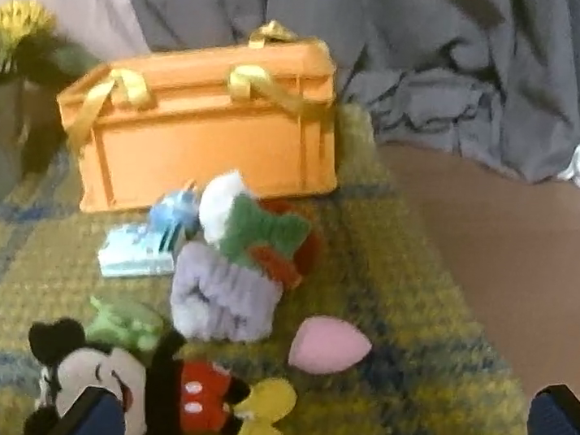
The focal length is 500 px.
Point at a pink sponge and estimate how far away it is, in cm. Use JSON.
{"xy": [328, 345], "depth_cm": 31.0}
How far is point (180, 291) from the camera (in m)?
0.342
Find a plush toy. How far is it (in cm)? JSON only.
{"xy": [170, 397], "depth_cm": 26.2}
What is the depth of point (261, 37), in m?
0.610
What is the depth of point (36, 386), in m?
0.305
